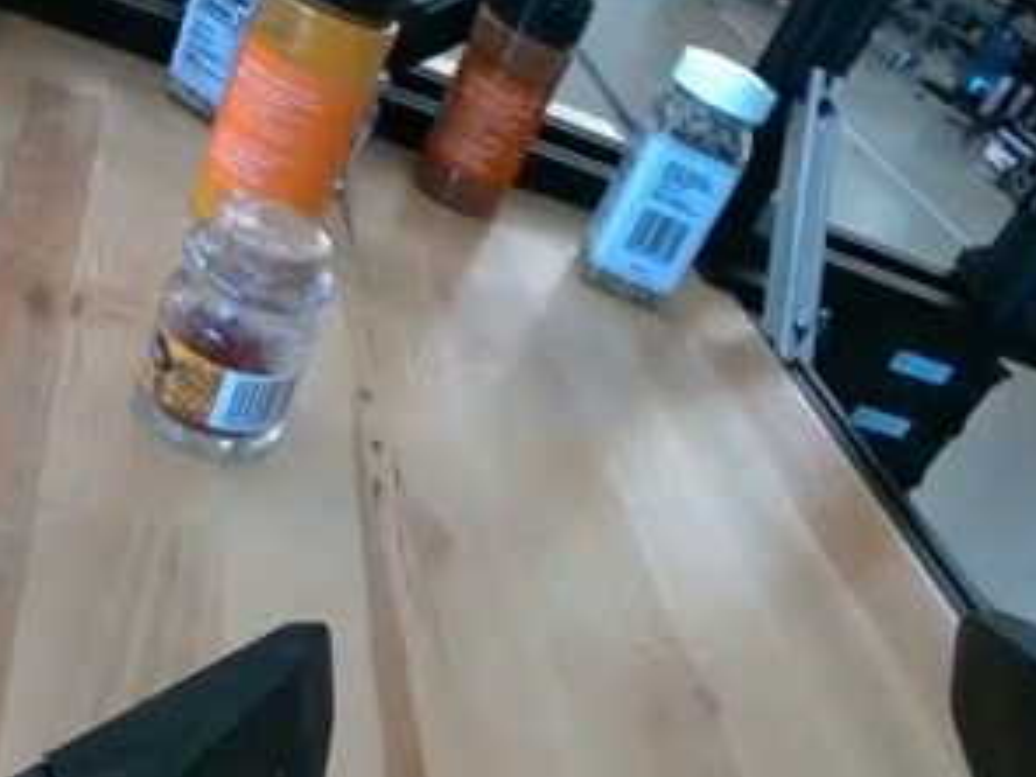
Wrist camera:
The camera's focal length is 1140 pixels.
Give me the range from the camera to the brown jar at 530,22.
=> Roughly 478 mm
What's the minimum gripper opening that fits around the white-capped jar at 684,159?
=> Roughly 47 mm
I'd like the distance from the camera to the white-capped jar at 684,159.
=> Roughly 480 mm
